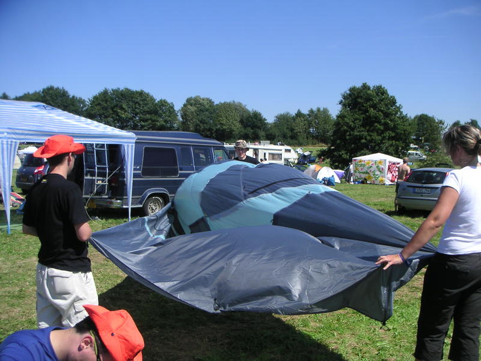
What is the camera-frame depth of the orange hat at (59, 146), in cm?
360.0
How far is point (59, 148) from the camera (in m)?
3.525
